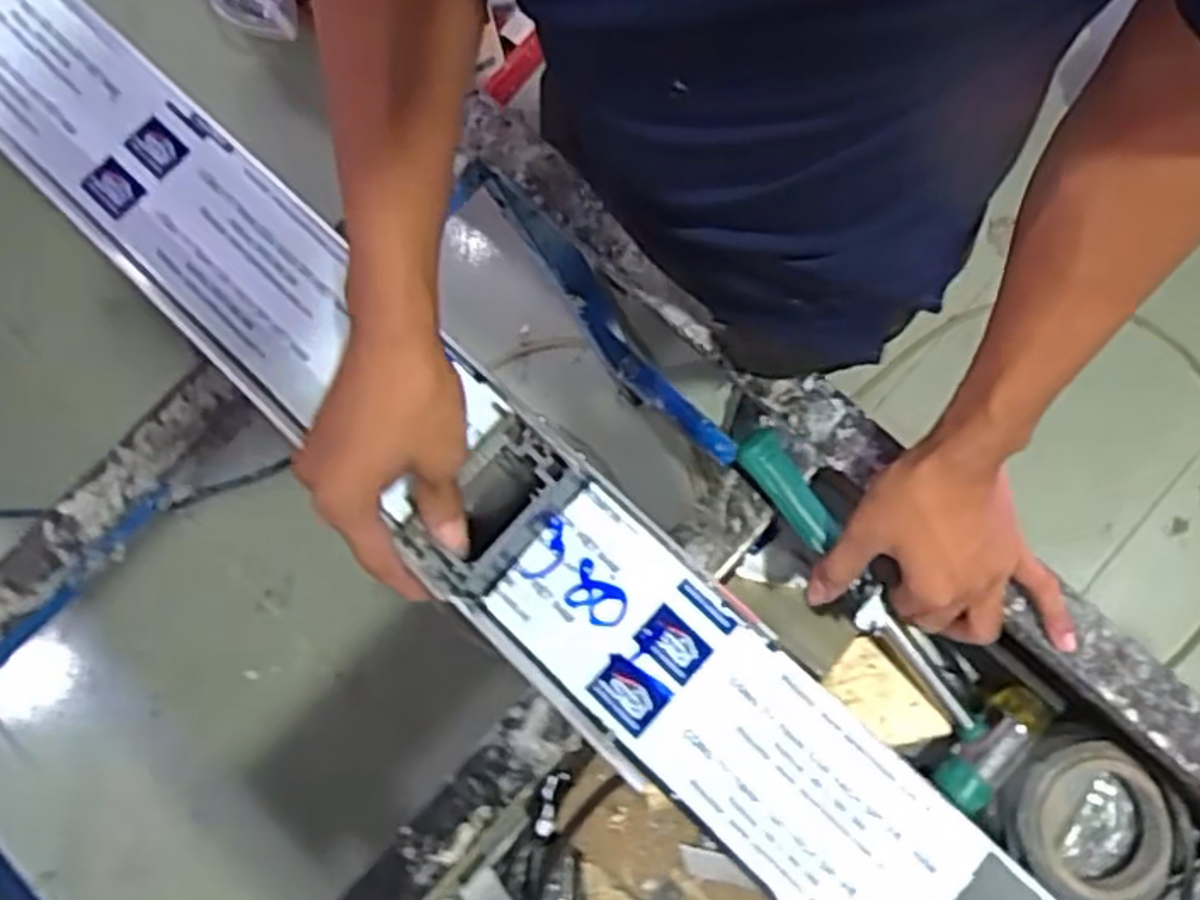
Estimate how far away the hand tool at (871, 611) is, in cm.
63.0
